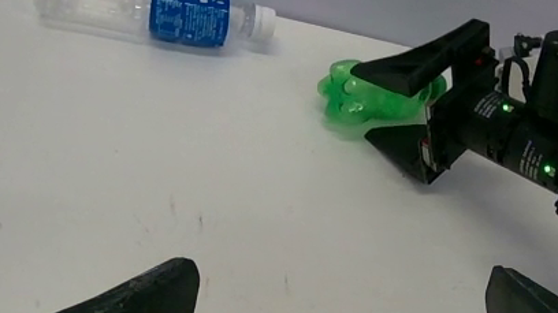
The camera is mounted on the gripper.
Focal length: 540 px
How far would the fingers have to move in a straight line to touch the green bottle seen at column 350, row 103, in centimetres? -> 39.4
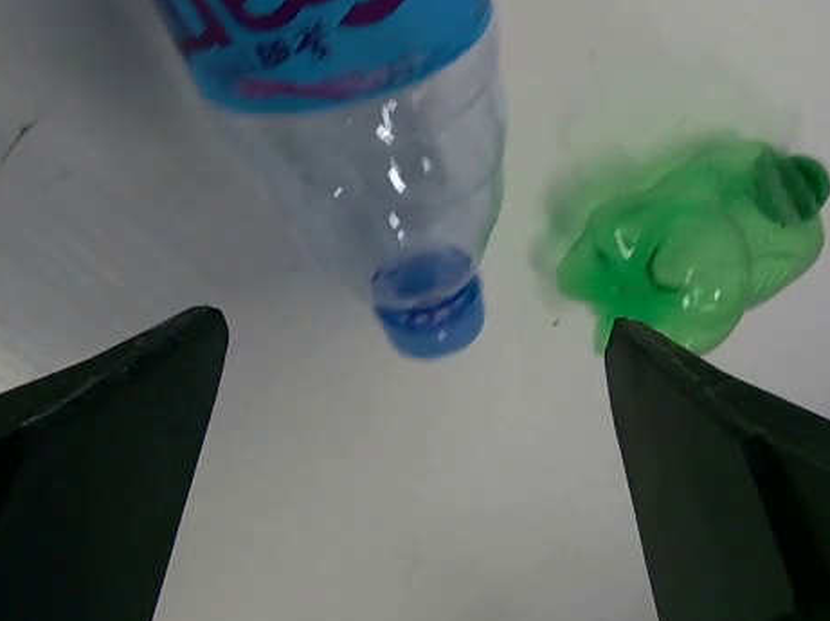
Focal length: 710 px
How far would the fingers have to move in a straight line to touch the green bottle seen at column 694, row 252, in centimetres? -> 11.4
